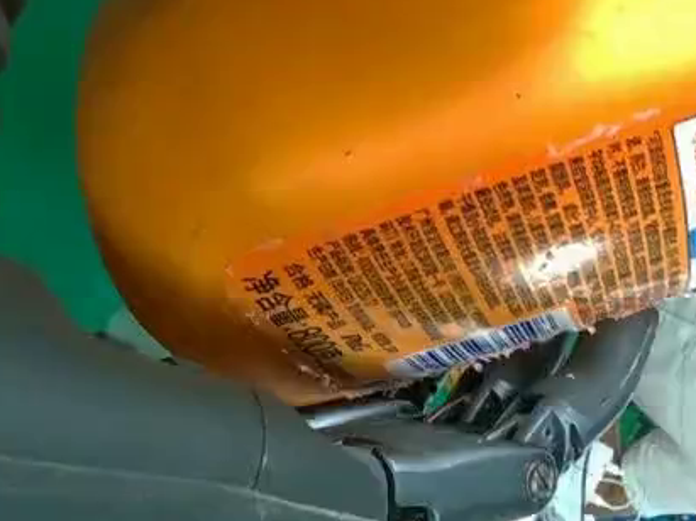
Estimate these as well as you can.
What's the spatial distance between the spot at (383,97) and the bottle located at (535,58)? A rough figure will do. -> 2 centimetres
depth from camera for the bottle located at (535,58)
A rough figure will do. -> 9 centimetres
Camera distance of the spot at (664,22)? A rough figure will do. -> 9 centimetres
